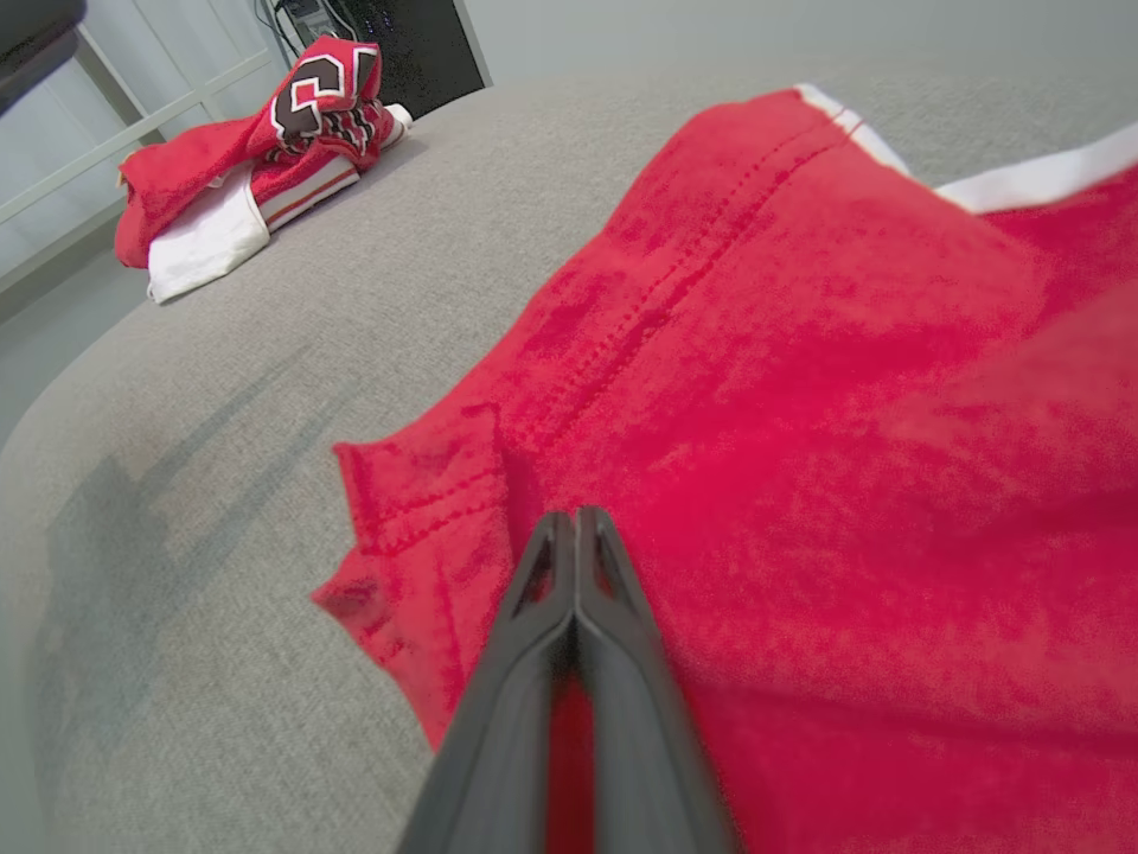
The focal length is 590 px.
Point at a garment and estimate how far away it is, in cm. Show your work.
Location: (320, 122)
Edges: (128, 198), (379, 88)
Size in the image = sqrt((379 - 128)^2 + (198 - 88)^2) = 274 px
Real size ≈ 16.4 cm
Depth = focal length * real size / size in the image = 590 * 16.4 / 274 = 35.3 cm
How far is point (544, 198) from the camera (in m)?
0.252
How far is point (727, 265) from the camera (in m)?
0.109
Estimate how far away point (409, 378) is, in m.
0.197
